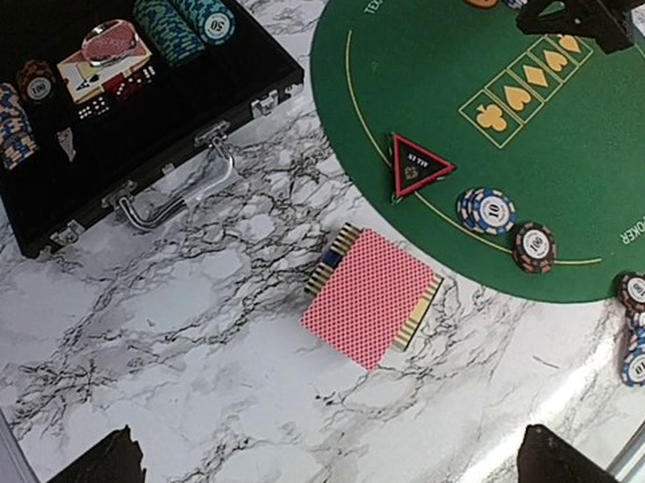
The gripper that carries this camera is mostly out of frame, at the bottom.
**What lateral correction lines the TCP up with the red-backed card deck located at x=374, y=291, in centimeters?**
Approximately 3.4 cm to the right.

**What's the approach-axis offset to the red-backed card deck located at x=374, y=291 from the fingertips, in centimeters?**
21.1 cm from the fingertips.

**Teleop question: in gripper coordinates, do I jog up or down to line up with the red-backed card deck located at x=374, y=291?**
It's down in the gripper's frame.

